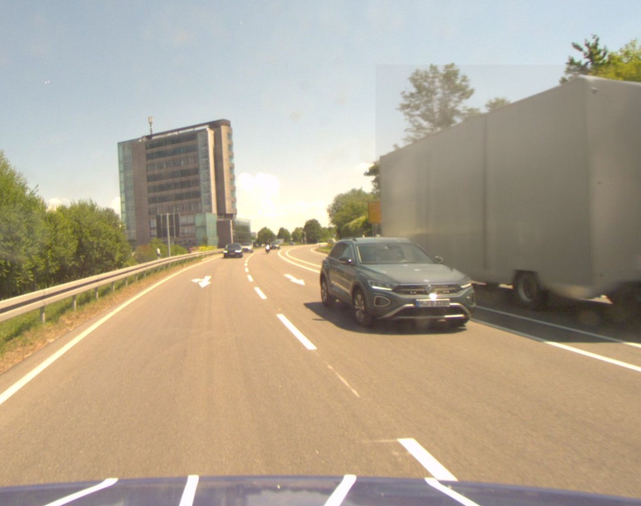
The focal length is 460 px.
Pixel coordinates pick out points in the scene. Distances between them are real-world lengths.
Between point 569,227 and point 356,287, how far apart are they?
3.64 metres

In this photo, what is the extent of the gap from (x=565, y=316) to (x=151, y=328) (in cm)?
753

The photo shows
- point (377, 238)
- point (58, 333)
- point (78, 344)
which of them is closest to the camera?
point (78, 344)

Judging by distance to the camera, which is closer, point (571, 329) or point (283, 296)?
point (571, 329)

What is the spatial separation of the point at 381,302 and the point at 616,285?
354 cm

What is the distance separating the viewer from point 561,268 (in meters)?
9.51

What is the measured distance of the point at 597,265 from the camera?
351 inches

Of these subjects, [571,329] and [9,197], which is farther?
[9,197]

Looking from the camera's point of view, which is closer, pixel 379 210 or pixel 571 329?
pixel 571 329

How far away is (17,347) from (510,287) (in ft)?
32.5

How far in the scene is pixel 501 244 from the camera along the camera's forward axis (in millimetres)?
11287

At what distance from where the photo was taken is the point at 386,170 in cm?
3187

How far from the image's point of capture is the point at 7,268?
2000 cm

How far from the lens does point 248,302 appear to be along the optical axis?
42.5ft

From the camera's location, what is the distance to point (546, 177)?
32.6 feet

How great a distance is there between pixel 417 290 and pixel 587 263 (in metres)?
2.59

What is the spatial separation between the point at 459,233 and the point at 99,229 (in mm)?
31919

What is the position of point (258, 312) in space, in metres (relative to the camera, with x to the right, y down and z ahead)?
(-1.59, 1.42, 11.04)

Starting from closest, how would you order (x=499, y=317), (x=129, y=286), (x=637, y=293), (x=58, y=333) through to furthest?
(x=58, y=333), (x=637, y=293), (x=499, y=317), (x=129, y=286)

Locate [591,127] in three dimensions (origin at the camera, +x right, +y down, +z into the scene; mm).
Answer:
(4097, -2025, 8919)

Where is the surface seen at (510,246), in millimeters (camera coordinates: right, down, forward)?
(3596, -136, 10945)

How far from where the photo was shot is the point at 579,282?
369 inches

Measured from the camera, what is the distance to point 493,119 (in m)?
28.0
